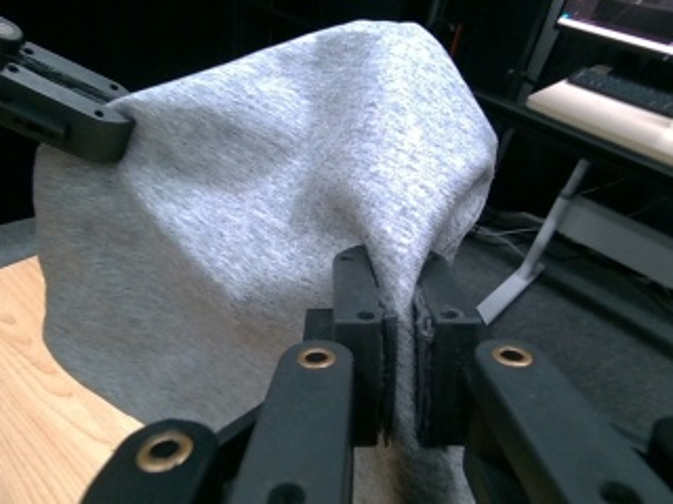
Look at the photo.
Point (93,282) is at a depth of 18.5 cm.
Point (409,379) is at a depth of 8.8 cm.
The cloth at (249,221) is at a depth of 15.5 cm.
Point (234,349) is at a depth of 16.6 cm.
Point (51,208) is at a depth of 18.2 cm.
Point (491,192) is at a depth of 199.0 cm.
Point (211,32) has a depth from the camera of 139.5 cm.
